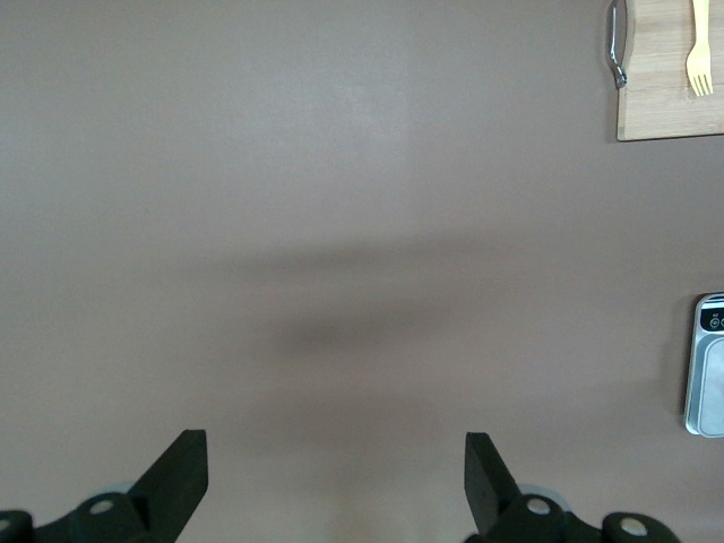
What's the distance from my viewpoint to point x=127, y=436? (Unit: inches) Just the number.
23.4
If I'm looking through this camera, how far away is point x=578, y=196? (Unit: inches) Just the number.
21.1
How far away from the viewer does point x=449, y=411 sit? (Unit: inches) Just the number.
23.7
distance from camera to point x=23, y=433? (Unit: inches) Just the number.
23.2
